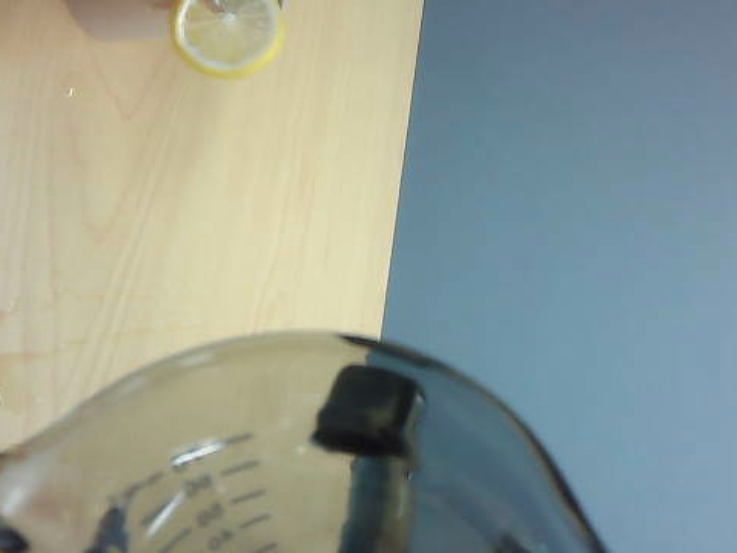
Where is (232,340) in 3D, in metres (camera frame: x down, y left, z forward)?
(0.044, 0.093, 0.479)

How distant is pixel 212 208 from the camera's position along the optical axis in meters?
0.470

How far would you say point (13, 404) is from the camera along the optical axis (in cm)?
33.1

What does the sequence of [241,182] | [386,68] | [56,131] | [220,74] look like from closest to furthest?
[220,74] → [56,131] → [241,182] → [386,68]

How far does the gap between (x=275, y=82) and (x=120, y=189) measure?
0.628 ft

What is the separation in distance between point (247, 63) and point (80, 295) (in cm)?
14.9

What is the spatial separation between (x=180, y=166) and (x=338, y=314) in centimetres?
23.3

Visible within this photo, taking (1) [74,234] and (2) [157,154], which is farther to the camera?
(2) [157,154]

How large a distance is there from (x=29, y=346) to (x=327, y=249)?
30.6 centimetres

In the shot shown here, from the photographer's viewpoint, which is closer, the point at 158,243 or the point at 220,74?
the point at 220,74

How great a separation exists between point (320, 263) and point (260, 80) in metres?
0.160

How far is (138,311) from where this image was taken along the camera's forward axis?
1.330ft

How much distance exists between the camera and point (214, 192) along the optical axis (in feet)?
1.542

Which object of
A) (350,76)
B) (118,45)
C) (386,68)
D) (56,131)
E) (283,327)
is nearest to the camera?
(56,131)

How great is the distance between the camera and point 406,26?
0.789 meters

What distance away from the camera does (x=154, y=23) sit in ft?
1.160

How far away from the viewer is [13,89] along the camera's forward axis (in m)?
0.335

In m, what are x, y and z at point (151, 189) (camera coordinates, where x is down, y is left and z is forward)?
(-0.051, 0.128, 0.416)

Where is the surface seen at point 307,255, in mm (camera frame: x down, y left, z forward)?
(-17, 51, 582)

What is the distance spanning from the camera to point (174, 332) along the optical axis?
432 millimetres

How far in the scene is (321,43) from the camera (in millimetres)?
611

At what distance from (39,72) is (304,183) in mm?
256
